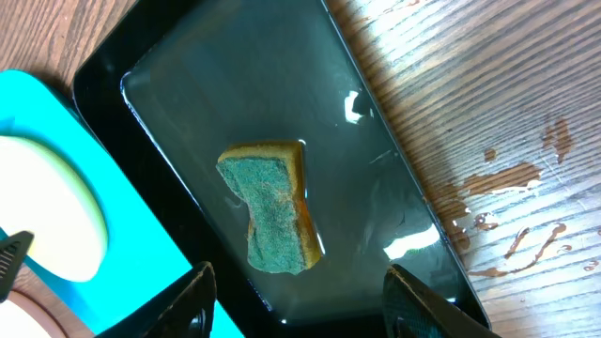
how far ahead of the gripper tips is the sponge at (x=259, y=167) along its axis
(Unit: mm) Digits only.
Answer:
107
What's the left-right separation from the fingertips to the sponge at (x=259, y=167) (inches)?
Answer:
1 left
